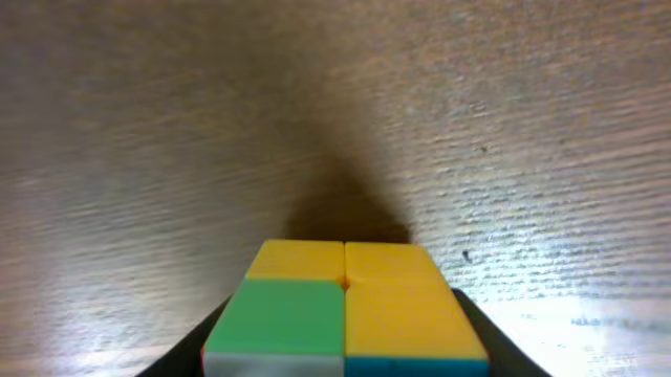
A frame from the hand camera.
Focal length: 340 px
**Looking at this photo, what's the depth of the spot at pixel (330,177) in metres?**
Depth: 0.105 m.

**The spot at pixel (96,356) — depth in metres?**
Close to 0.125 m.

**Is the spot at pixel (493,32) in front of the spot at pixel (49,324), as seen from the camera?**
Yes

**Estimate the distance from the camera to the spot at pixel (472,16). (Unit: metres)**
About 0.092 m.

**For this image, determine the depth of the spot at pixel (169,259). (Unit: metres)**
Its depth is about 0.114 m.

**depth of the spot at pixel (413,169)
(Unit: metres)**
Around 0.103 m.

